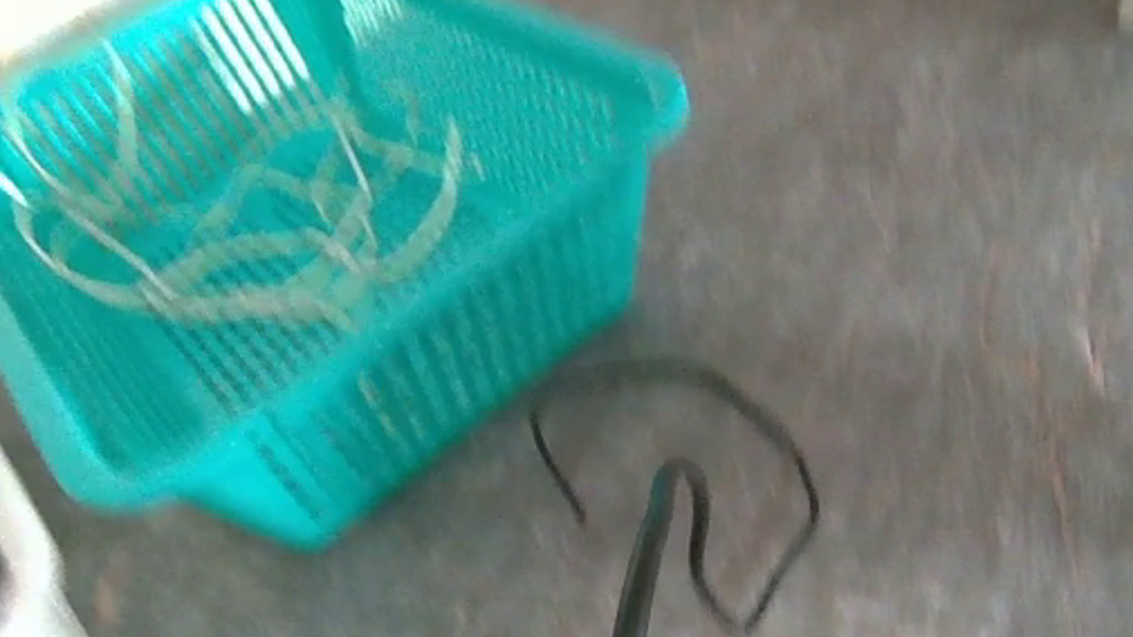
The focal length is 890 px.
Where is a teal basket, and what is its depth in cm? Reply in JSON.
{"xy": [445, 142], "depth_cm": 50.2}
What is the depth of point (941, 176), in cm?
43.3
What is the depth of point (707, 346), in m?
0.395
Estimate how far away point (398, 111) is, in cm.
53.1
